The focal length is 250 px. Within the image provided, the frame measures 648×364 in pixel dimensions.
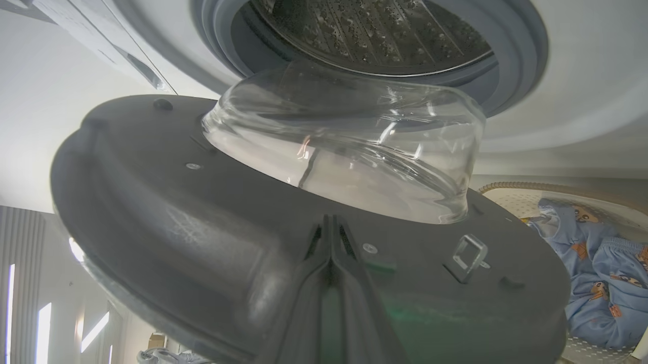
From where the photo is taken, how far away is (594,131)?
25.8 centimetres

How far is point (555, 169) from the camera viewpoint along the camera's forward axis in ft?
1.272

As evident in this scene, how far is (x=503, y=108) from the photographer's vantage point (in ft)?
0.926

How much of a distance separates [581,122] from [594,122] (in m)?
0.011

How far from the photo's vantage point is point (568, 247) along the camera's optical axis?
1.239 feet

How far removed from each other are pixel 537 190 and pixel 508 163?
0.215 ft

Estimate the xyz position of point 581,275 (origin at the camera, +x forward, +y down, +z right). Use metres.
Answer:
(0.354, 0.112, 0.388)

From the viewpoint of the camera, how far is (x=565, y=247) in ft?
1.251

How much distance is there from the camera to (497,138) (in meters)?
0.369

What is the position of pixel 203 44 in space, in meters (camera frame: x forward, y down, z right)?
(0.323, -0.204, -0.156)

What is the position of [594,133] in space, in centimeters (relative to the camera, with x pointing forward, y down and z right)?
(26.3, -7.5, 30.4)

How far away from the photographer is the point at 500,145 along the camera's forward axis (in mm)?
383

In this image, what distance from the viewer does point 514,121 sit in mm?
308

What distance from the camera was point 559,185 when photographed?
38.1 cm
